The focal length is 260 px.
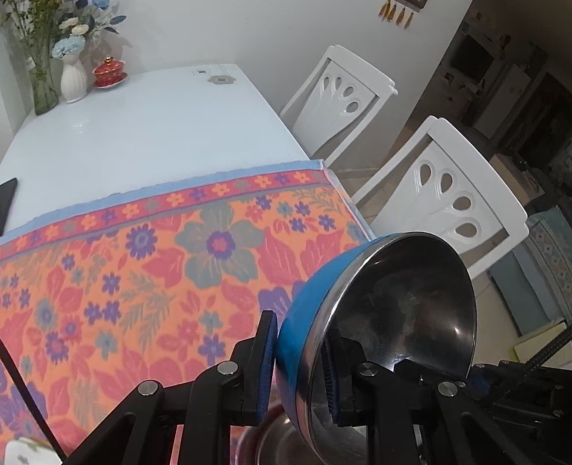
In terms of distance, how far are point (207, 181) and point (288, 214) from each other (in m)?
0.149

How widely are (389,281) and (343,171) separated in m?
1.611

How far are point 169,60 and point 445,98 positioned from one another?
13.602 feet

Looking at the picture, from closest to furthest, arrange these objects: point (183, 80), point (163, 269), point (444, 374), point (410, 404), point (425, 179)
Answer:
1. point (410, 404)
2. point (444, 374)
3. point (163, 269)
4. point (425, 179)
5. point (183, 80)

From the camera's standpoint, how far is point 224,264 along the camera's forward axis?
340 mm

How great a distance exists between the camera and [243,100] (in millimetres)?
638

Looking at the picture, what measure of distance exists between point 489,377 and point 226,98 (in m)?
0.749

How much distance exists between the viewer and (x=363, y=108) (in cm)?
66.3

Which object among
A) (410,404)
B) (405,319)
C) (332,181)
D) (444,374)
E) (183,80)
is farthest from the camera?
(183,80)

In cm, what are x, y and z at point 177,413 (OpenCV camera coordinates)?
(-3.4, 5.4, 6.1)

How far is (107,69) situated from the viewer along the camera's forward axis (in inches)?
21.23

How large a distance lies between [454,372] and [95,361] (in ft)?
1.158

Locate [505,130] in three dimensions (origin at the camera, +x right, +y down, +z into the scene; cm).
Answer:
(410.0, -204.9, 338.3)

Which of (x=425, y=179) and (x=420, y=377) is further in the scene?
(x=425, y=179)

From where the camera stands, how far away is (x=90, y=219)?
1.088ft

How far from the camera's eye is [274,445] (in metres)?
0.169

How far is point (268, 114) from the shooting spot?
2.011 feet

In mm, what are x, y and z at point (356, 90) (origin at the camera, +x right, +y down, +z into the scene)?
(202, -424, 678)

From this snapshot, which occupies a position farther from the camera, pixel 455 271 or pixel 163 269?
pixel 163 269

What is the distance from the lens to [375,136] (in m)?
1.475

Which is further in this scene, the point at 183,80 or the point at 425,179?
the point at 183,80

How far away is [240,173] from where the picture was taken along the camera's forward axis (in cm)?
45.2

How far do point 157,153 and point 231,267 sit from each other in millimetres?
290
